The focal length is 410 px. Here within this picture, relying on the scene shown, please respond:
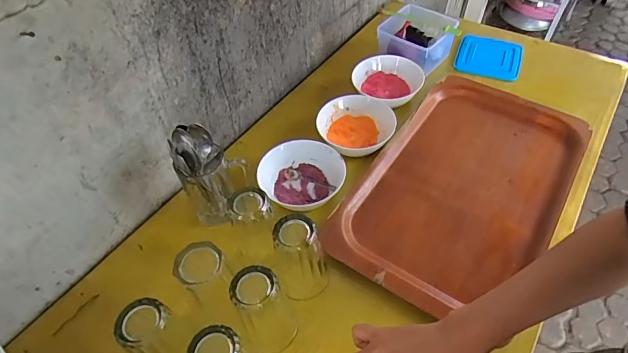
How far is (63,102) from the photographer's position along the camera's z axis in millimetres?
505

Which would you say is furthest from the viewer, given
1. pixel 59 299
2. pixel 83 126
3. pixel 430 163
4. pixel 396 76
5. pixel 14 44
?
pixel 396 76

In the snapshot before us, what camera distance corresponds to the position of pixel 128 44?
545 millimetres

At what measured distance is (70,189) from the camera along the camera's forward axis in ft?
1.865

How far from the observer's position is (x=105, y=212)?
25.30 inches

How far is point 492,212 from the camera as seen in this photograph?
0.666 metres

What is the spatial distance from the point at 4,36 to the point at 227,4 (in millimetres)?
319

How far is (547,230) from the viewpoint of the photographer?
0.640 m

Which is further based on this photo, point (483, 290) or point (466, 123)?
point (466, 123)

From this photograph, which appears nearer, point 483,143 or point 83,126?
point 83,126

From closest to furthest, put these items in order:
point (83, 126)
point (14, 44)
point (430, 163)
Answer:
point (14, 44)
point (83, 126)
point (430, 163)

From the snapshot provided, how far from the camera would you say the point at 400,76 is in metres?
0.892

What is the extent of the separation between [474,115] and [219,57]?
19.69 inches

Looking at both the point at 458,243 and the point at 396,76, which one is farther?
the point at 396,76

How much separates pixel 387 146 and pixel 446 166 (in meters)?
0.110

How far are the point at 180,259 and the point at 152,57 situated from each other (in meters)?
0.285

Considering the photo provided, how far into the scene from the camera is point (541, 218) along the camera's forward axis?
2.146 ft

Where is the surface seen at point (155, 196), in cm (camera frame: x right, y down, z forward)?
(-27.0, 3.4, 71.3)

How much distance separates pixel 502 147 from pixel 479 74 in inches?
8.87

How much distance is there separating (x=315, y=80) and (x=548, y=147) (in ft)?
1.644

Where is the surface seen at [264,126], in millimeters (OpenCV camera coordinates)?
(-103, -105, 858)

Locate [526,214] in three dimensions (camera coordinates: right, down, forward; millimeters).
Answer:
(347, 62, 659)

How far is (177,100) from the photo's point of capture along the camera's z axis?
0.659 m
